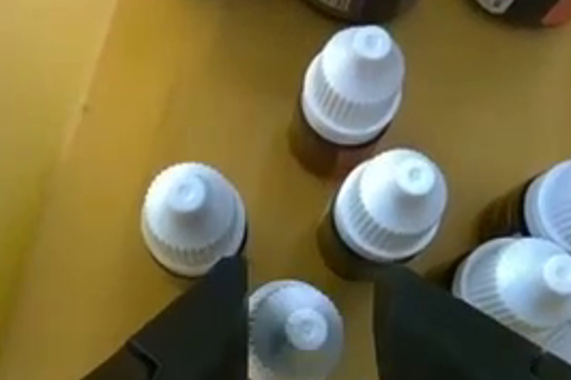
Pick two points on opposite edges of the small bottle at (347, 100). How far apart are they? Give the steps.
Physical size ≈ 1.6 cm
Opposite edges: (305, 79), (389, 121)
Size in pixels = sqrt((389 - 305)^2 + (121 - 79)^2) = 94 px
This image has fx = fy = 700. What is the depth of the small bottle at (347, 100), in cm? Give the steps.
Depth = focal length * physical size / size in pixels = 700 * 1.6 / 94 = 11.9 cm
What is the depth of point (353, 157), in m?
0.138
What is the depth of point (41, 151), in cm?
14.8
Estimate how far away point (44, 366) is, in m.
0.140
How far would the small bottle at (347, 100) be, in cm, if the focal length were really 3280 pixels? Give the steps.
Depth = focal length * physical size / size in pixels = 3280 * 1.6 / 94 = 55.8 cm
